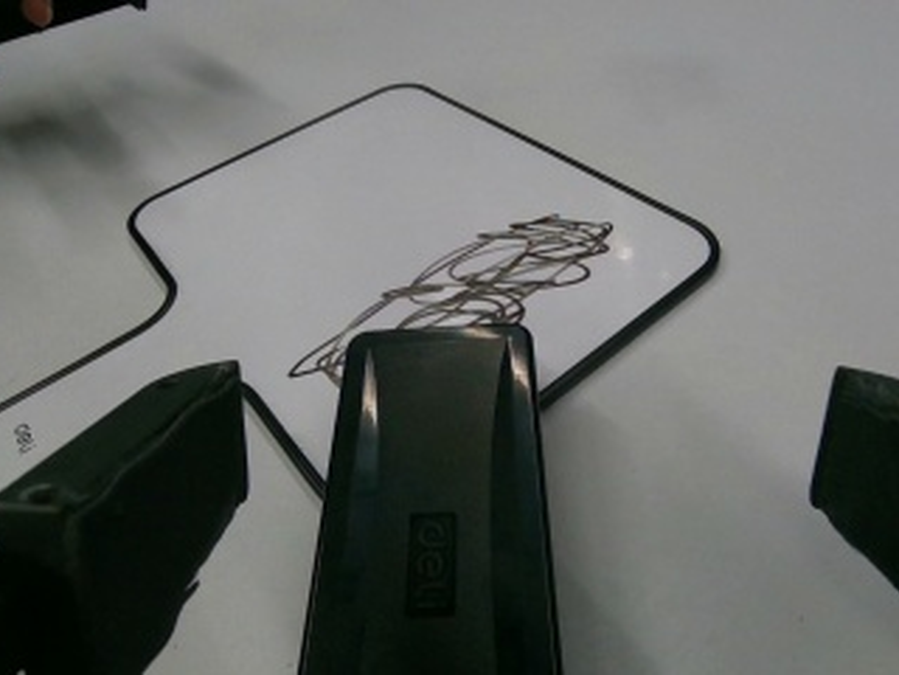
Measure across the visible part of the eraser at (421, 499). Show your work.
Real size ≈ 4.8 cm
Edge pixels: (324, 499), (543, 499)
Size in pixels = 543 − 324 = 219 px
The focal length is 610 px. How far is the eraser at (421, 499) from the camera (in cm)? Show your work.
Distance = focal length × real size ÷ size in pixels = 610 × 4.8 ÷ 219 = 13.4 cm
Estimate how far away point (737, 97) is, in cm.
28.7
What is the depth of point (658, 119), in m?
0.28
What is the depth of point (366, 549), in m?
0.13
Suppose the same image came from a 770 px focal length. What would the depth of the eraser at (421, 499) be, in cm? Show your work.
Distance = focal length × real size ÷ size in pixels = 770 × 4.8 ÷ 219 = 16.9 cm
